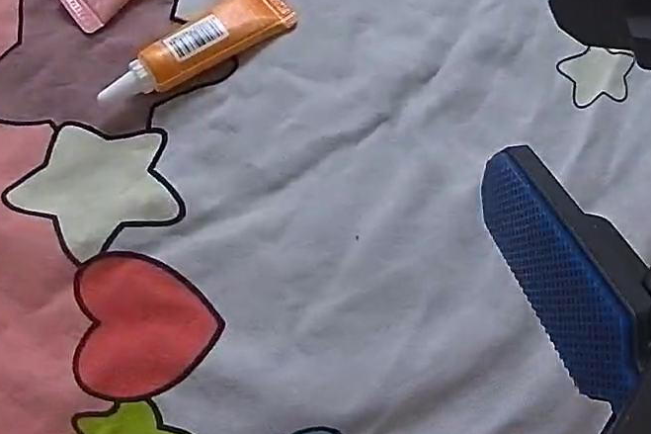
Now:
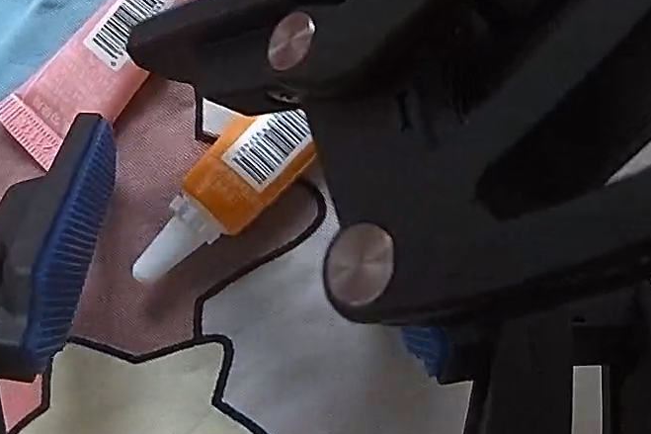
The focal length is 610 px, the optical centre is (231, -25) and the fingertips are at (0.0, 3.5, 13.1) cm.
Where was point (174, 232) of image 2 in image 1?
[128, 77]
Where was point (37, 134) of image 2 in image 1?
[78, 7]
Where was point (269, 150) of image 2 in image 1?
[189, 40]
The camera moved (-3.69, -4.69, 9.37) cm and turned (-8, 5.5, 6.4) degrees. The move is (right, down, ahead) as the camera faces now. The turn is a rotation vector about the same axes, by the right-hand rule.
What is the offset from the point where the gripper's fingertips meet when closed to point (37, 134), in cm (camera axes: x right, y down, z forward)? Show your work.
In image 1: (78, 7)
Lens distortion: large, but it mostly cancels out here
Corrected for the turn = (78, 7) rotated by (8, -5.5, -6.4) degrees = (14, -58)
Disparity in y = -58 - 134 = -192 px
Pixels from centre = -58 - (-25) = -33 px
Depth = (focal length · move down - pixels from centre · move ahead) / disparity = (610 · (-4.69) - (-33) · 9.37) / (-192) = (-2860.9 - (-309.21)) / (-192) = -2551.69 / (-192) = 13.3 cm
Right of the camera ≈ -4.5 cm
Down from the camera ≈ 3.7 cm
From the fingertips = (right, down, depth) - fingertips = (-4.5, 3.7, 13.3) - (0.0, 3.5, 13.1) = (-4.5, 0.2, 0.2) cm
Between the fingers? maybe
